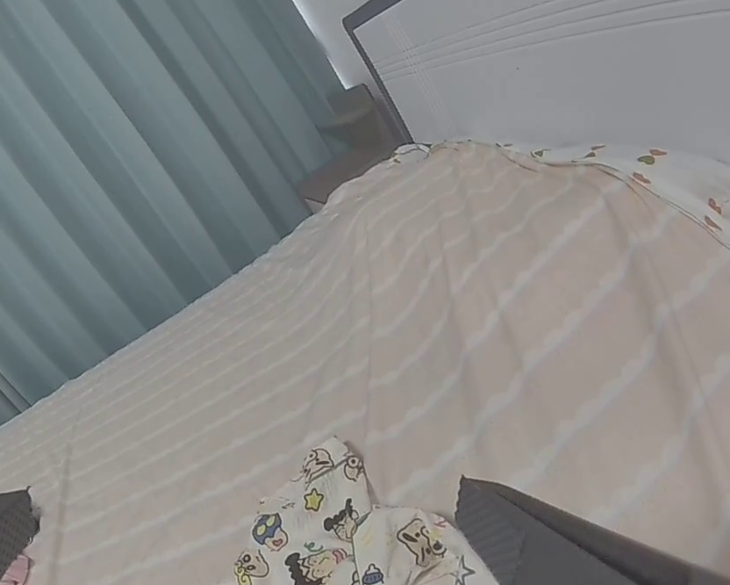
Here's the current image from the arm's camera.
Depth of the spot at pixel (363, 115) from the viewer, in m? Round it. Estimated at 1.4 m.
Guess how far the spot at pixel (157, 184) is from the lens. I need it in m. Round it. 1.4 m or so.
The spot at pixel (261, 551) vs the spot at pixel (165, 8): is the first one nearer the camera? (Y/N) Y
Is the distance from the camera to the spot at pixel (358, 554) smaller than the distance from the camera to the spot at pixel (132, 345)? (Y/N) Y
